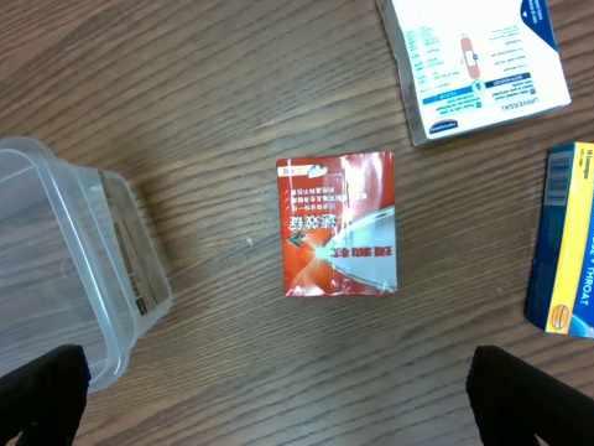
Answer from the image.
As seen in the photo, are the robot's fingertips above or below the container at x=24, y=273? Below.
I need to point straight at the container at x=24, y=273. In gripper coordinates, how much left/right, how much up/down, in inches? 7.6in to the left, 3.7in down.
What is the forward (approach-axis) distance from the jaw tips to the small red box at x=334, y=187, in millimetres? Approximately 158mm.
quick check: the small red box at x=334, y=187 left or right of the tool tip Right.
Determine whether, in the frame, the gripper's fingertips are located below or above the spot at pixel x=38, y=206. Below.
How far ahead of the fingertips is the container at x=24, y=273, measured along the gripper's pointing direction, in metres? Approximately 0.192m.
